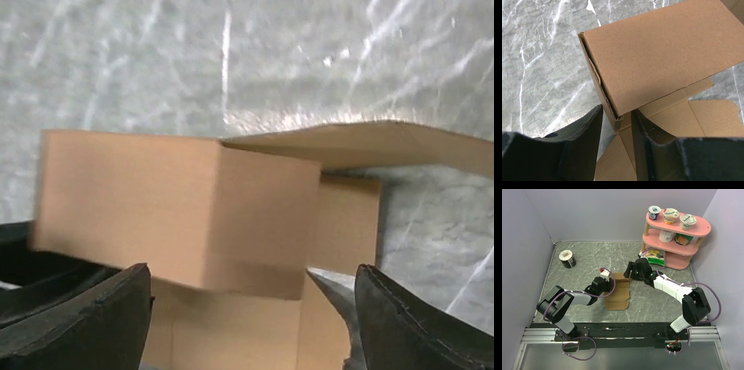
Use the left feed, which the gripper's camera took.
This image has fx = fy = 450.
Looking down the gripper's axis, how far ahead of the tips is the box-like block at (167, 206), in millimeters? 40 mm.
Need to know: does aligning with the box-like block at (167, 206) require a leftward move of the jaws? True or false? True.
